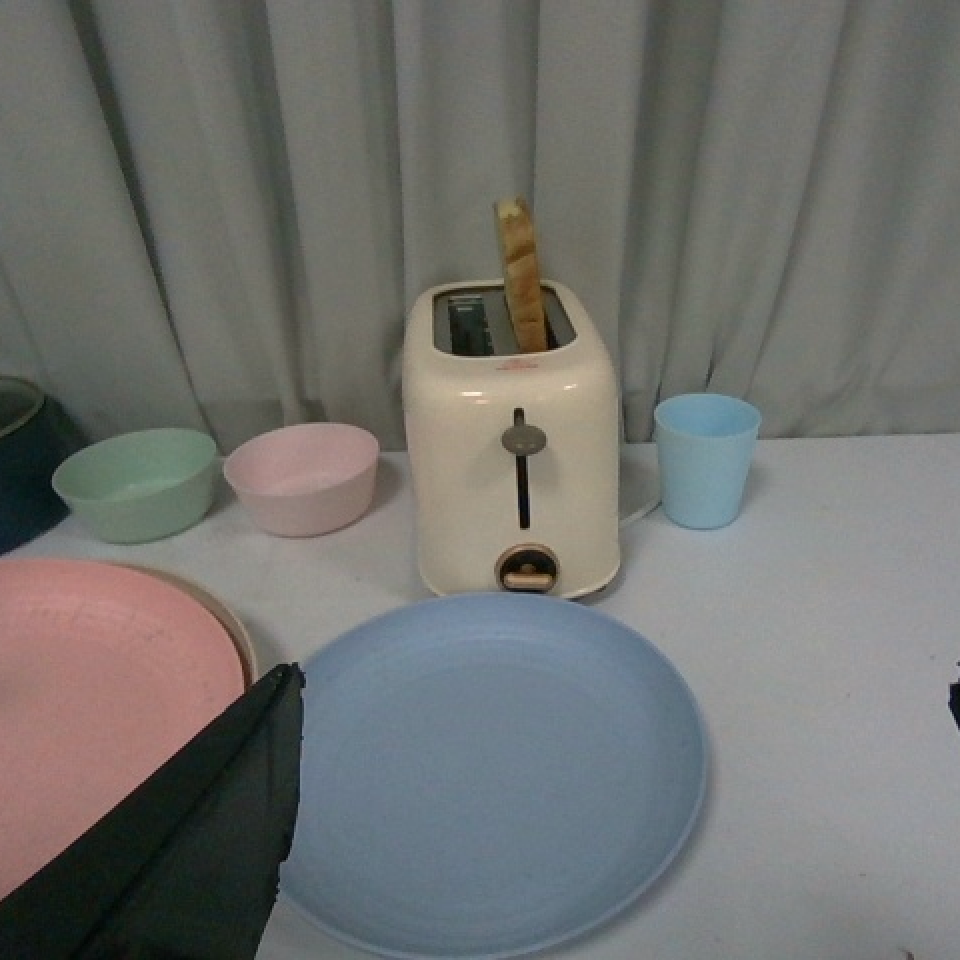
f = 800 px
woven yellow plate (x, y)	no woven yellow plate in view
